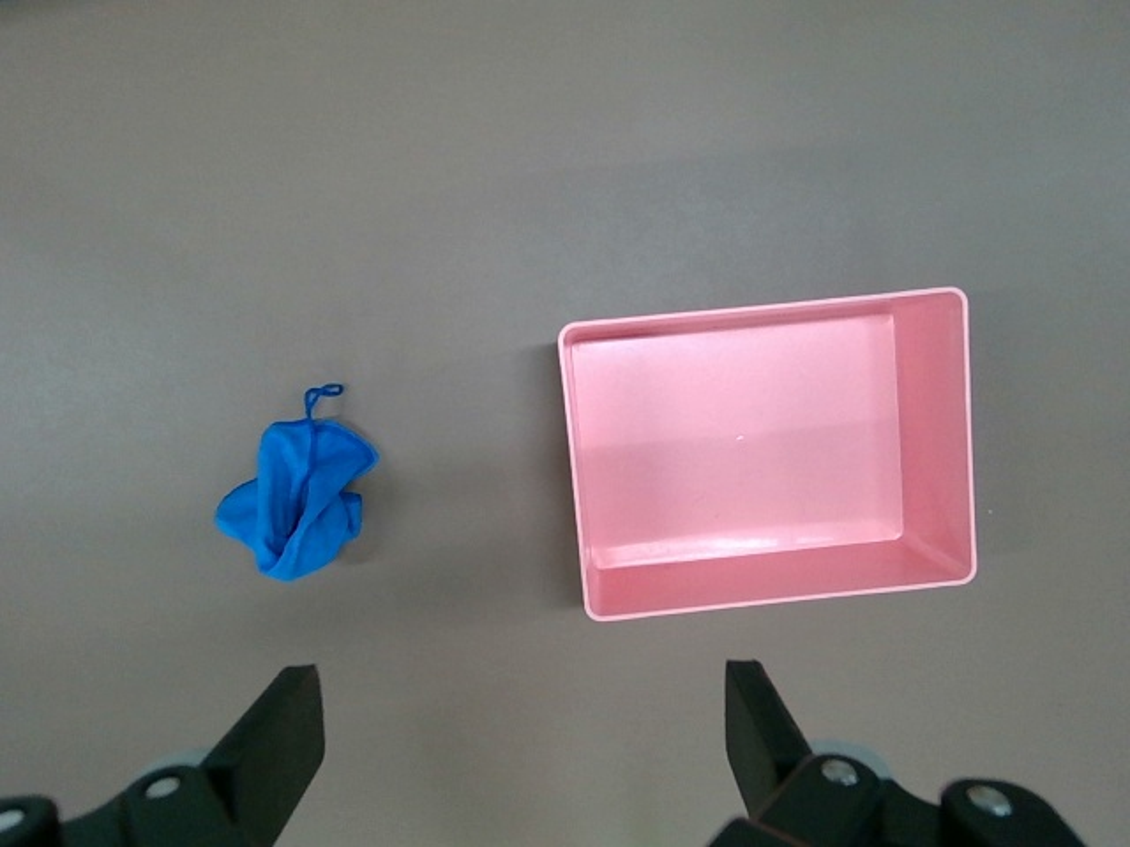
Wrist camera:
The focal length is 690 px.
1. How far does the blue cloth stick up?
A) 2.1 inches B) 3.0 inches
B
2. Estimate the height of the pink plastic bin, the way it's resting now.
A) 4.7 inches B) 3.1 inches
B
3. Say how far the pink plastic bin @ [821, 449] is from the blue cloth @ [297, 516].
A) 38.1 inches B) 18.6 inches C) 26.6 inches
B
